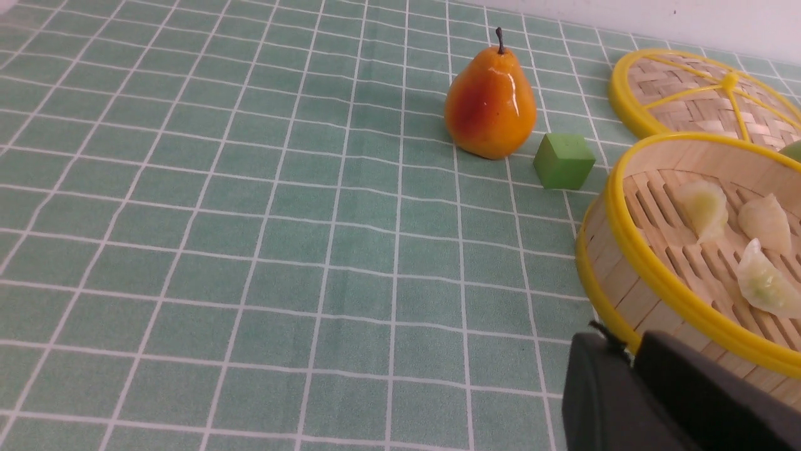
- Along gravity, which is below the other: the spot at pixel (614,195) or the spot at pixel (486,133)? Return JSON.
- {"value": "spot at pixel (486,133)"}
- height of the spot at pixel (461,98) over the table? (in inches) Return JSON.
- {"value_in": 2.0}
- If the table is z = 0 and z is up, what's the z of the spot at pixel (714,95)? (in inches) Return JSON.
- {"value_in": 1.1}
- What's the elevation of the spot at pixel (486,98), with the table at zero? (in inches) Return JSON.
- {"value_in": 2.4}
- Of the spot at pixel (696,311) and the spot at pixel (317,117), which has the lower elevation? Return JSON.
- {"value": "spot at pixel (317,117)"}
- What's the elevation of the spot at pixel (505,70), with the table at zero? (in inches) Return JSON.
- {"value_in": 3.1}
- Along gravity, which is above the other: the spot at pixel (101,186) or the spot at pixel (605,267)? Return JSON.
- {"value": "spot at pixel (605,267)"}
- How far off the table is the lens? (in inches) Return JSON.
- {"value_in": 11.8}
